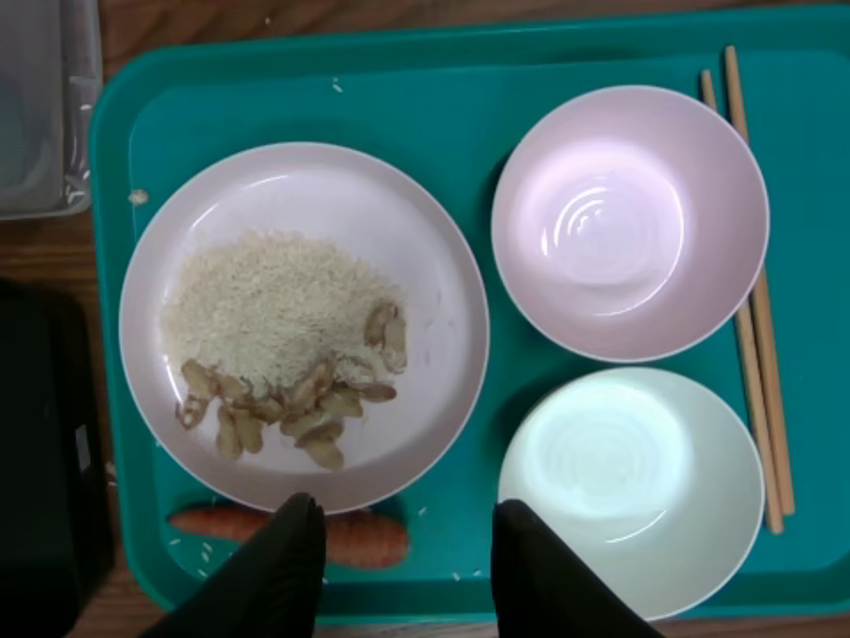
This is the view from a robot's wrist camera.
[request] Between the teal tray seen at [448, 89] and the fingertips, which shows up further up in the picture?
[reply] the teal tray seen at [448, 89]
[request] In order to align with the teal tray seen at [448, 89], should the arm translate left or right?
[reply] right
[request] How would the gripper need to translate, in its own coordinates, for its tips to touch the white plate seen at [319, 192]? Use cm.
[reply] left by 4.5, then up by 0.1, then forward by 22.3
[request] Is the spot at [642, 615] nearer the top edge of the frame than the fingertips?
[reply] no
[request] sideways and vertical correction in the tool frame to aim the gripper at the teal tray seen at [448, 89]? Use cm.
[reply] right by 2.1, then up by 4.9
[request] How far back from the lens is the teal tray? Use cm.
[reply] 29.4
